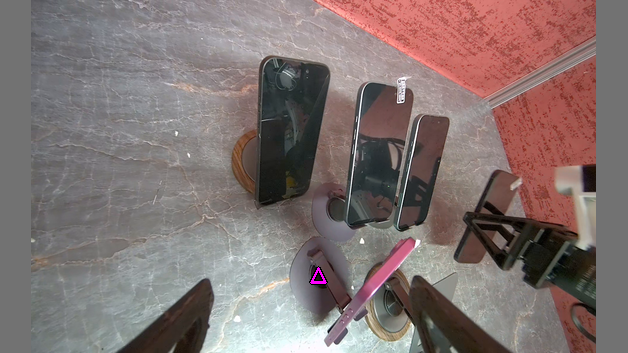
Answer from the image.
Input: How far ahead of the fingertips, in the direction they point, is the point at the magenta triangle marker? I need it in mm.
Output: 118 millimetres
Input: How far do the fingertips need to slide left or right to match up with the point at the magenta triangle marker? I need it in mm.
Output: 11 millimetres to the right
